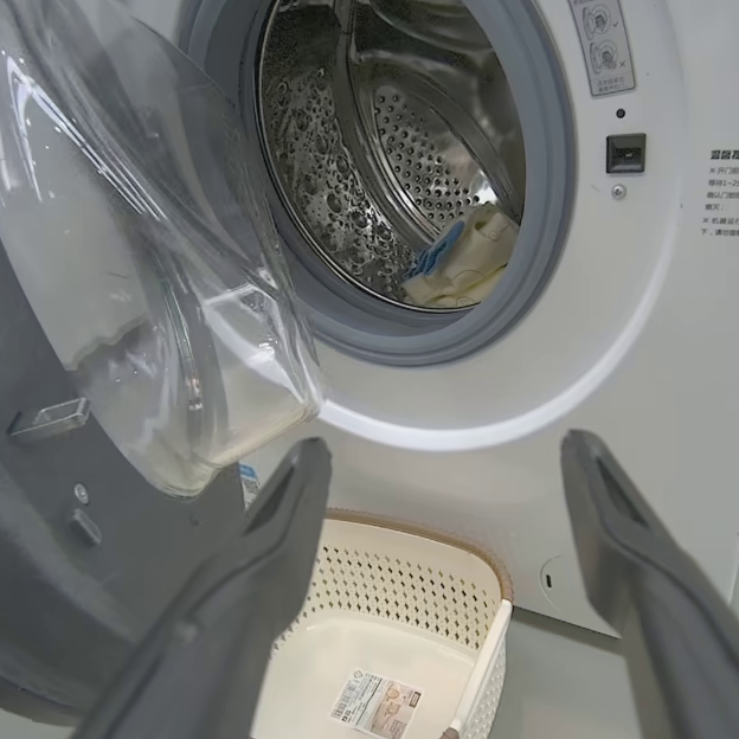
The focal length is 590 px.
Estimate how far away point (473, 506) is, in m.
0.535
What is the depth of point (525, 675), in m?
0.557
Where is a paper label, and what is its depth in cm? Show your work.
Location: (378, 701)
Opposite edges: (342, 691), (410, 719)
Apparent size = sqrt((410 - 342)**2 + (719 - 691)**2) = 74 px
Physical size ~ 7.2 cm
Distance = focal length * physical size / apparent size = 590 * 7.2 / 74 = 57.4 cm
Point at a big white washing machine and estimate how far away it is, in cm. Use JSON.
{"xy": [561, 89], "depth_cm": 32.5}
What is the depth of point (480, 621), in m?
0.551
